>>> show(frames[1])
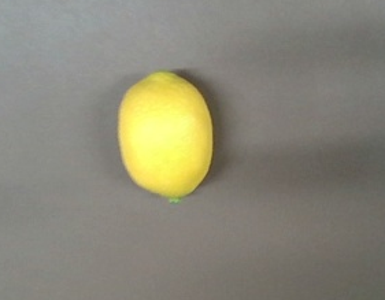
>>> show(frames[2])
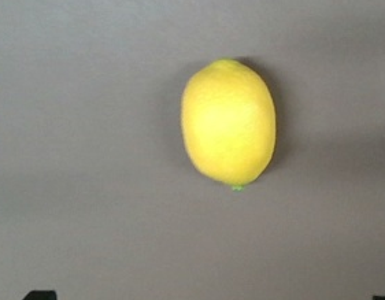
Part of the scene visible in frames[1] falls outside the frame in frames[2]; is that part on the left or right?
right
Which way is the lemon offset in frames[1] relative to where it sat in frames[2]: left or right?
left
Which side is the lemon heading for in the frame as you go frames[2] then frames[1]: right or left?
left
